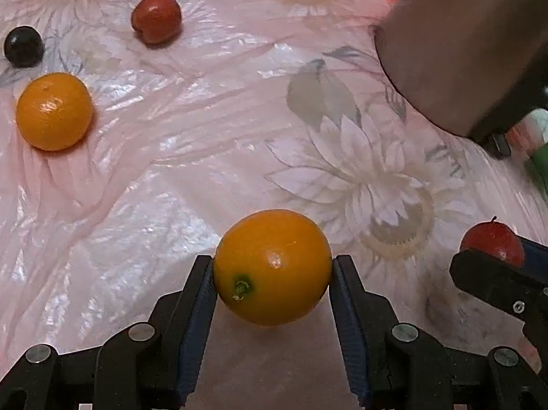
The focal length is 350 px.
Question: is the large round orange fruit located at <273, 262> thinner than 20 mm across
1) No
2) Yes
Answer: 1)

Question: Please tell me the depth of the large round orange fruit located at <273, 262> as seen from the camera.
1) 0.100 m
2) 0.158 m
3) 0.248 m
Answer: 1)

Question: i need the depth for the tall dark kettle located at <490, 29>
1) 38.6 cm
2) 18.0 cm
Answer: 2)

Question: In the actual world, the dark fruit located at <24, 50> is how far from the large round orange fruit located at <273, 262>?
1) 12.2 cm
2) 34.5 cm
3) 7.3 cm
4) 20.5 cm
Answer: 4)

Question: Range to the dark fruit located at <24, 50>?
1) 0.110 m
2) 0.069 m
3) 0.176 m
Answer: 3)

